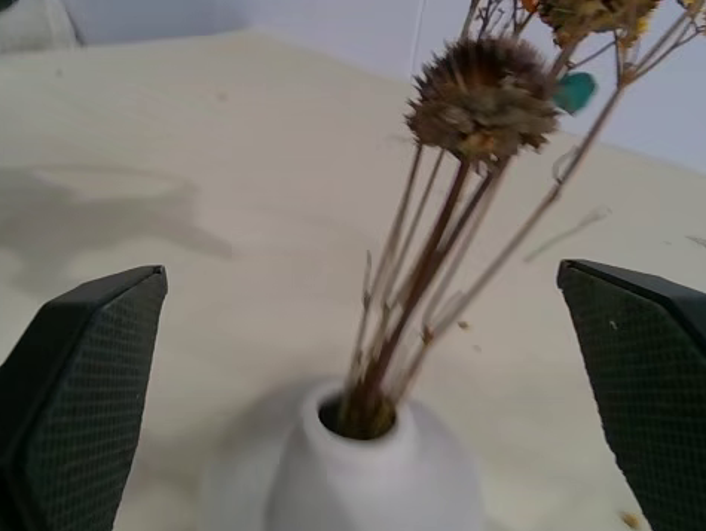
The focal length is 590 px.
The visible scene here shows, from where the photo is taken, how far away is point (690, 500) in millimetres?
73

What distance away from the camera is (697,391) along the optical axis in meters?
0.072

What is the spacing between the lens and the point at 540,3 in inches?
6.04

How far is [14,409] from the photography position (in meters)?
0.060

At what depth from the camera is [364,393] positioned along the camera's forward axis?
149 millimetres

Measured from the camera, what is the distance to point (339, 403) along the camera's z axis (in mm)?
152

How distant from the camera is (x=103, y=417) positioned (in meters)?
0.074

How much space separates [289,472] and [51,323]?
8.8 centimetres

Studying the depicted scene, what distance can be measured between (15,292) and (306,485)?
0.846ft

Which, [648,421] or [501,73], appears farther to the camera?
[501,73]

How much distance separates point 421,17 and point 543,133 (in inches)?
27.00

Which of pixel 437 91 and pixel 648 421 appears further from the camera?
pixel 437 91

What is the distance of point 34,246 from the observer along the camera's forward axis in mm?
364

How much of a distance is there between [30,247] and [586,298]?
0.358m

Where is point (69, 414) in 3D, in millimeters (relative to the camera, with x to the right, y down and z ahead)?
(-32, 17, 65)

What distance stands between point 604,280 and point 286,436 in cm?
9.1

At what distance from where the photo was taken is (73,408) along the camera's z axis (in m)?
0.066

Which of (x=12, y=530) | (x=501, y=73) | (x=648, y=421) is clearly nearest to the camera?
(x=12, y=530)

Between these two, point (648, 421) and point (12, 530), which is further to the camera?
point (648, 421)

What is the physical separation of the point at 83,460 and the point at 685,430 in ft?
0.237

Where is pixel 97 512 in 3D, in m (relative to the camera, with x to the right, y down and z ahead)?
(-0.032, 0.031, 0.072)

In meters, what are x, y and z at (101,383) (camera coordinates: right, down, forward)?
(-0.032, 0.015, 0.073)

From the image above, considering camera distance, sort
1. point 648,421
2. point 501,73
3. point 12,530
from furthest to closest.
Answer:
point 501,73
point 648,421
point 12,530
